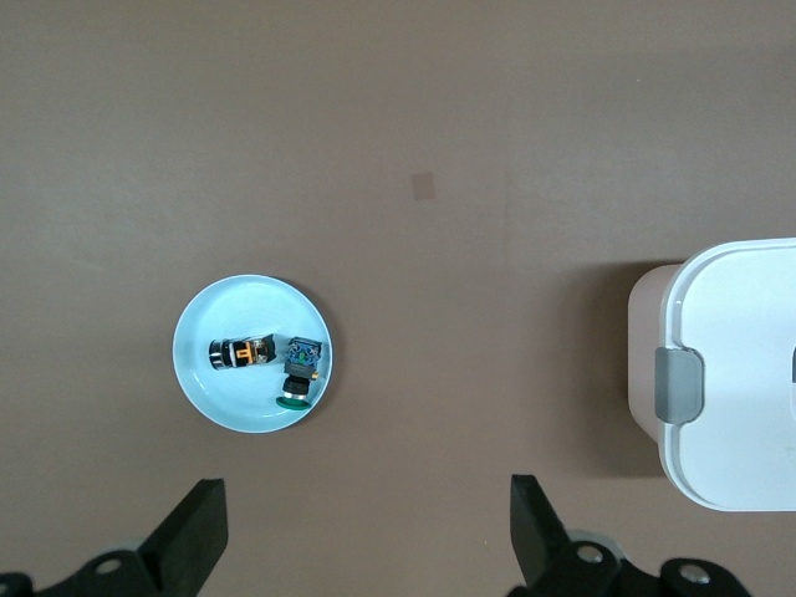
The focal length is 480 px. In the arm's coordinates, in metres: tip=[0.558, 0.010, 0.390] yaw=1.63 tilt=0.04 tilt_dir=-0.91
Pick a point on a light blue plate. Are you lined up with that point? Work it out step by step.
Light blue plate: at (241, 305)
Where the gripper would land: (404, 319)
Gap right in the image ≈ -0.189 m
Gap up in the image ≈ 0.020 m
Image right, in the arm's axes = (cos(yaw), sin(yaw)) = (cos(1.63), sin(1.63)) = (-0.059, 0.998)
Image up, in the arm's axes = (-sin(yaw), cos(yaw)) = (-0.998, -0.059)
Move = gap right × image right + gap up × image up = -0.189 × (-0.059, 0.998) + 0.020 × (-0.998, -0.059) = (-0.009, -0.190) m
New position = tip + move = (0.558, 0.010) + (-0.009, -0.190) = (0.549, -0.180) m
Length of the move = √((-0.009)² + (-0.190)²) = 0.190 m
Lined up (within 0.02 m)? 0.190 ≥ 0.02, so no
